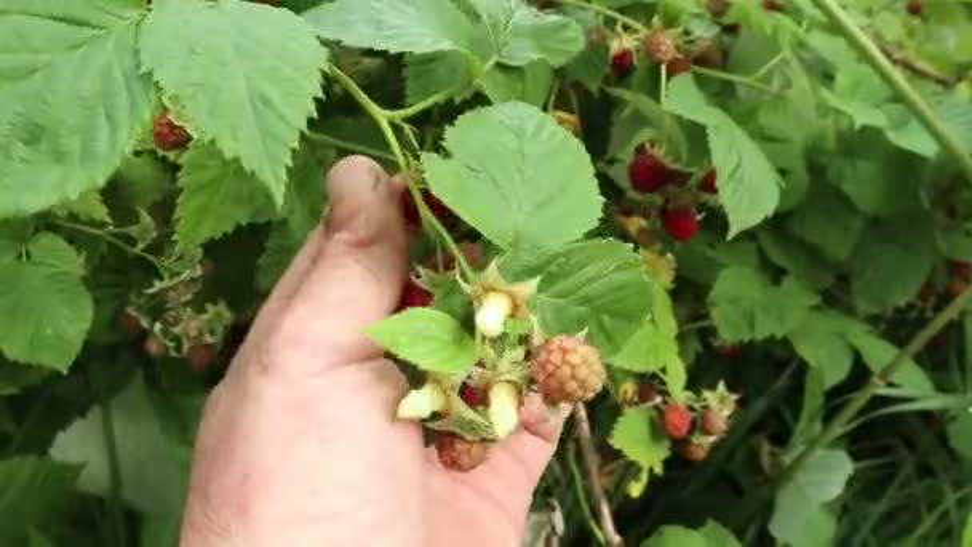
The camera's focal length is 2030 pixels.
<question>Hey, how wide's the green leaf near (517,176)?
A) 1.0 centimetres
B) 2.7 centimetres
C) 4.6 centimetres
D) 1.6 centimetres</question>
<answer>C)</answer>
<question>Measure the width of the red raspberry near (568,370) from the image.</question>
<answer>1.6 centimetres</answer>
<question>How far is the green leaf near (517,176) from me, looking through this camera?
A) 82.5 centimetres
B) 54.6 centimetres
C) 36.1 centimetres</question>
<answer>B)</answer>
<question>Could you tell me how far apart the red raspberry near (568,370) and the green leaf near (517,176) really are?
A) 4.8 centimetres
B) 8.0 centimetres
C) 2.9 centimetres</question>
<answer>B)</answer>
